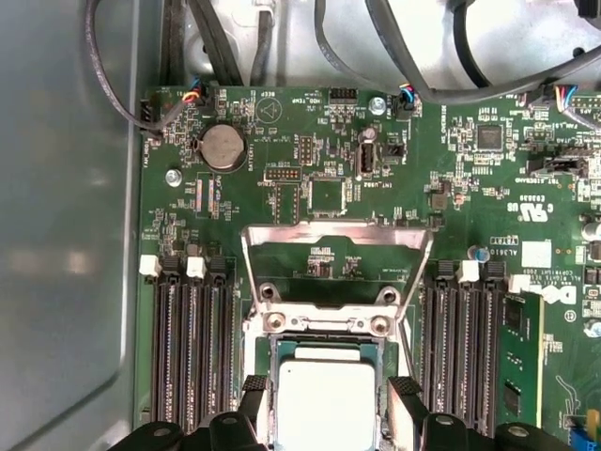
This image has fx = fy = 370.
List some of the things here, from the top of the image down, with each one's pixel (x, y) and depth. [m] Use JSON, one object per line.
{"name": "black cable", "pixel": [221, 39], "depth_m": 0.185}
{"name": "black cable", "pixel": [462, 47], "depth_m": 0.173}
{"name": "black cable", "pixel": [326, 49], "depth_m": 0.126}
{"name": "black cable", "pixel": [212, 50], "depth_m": 0.184}
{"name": "black cable", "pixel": [258, 71], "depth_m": 0.189}
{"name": "black cable", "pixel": [440, 94], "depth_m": 0.158}
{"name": "silver screw", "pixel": [377, 105], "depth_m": 0.171}
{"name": "silver screw", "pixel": [174, 178], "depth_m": 0.175}
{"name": "black RAM slot", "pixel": [428, 293], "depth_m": 0.166}
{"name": "black RAM slot", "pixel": [222, 296], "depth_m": 0.171}
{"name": "metal CPU socket bracket", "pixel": [269, 314], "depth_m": 0.166}
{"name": "green motherboard", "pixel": [501, 318], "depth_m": 0.163}
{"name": "silver screw", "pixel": [276, 321], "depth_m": 0.167}
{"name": "silver screw", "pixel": [380, 326], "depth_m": 0.165}
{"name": "black RAM slot", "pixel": [166, 328], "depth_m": 0.172}
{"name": "black RAM slot", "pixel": [194, 383], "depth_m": 0.172}
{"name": "silver screw", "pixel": [443, 420], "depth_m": 0.101}
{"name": "silver screw", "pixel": [516, 430], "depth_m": 0.100}

